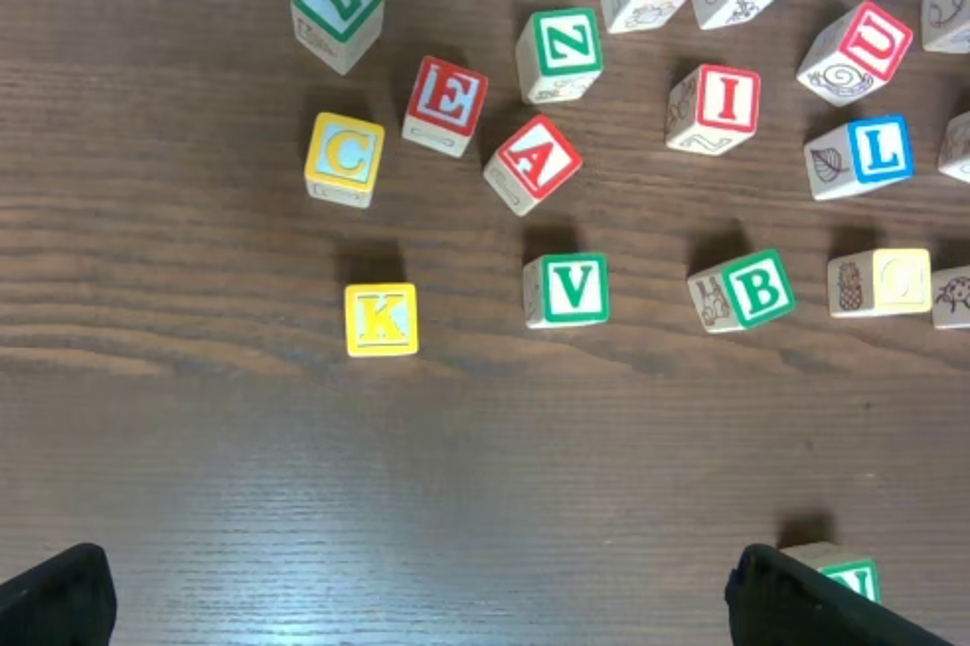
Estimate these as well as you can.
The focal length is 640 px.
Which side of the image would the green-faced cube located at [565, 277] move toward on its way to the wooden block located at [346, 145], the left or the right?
left
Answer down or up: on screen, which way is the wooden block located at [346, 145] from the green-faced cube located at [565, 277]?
up
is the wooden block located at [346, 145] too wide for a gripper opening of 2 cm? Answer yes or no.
yes
